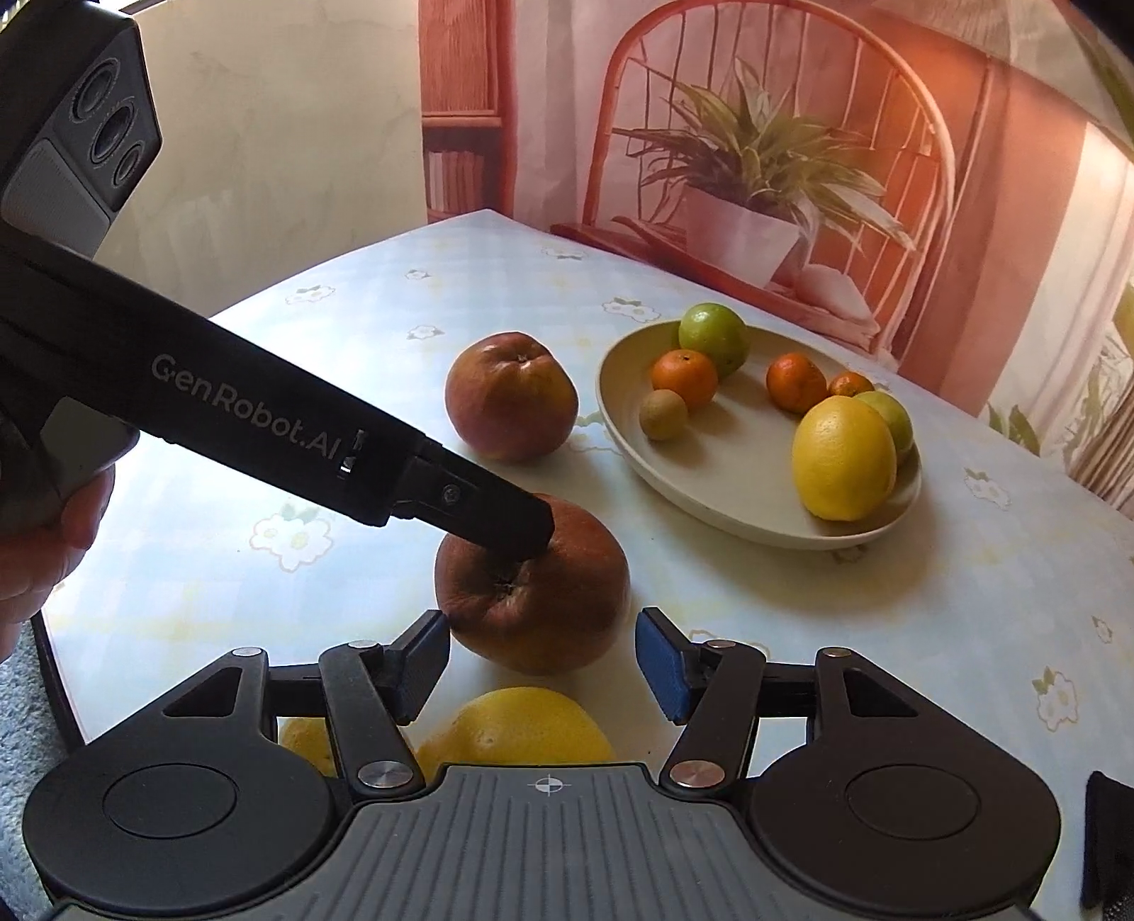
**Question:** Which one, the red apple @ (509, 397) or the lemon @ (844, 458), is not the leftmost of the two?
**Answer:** the lemon

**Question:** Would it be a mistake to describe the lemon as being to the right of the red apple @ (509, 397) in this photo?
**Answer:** no

